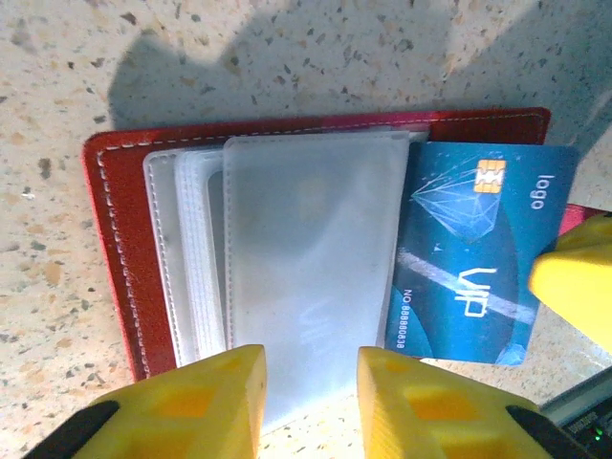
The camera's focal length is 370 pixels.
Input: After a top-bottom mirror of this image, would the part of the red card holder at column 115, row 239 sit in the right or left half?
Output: left
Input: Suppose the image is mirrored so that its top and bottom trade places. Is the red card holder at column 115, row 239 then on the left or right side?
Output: left
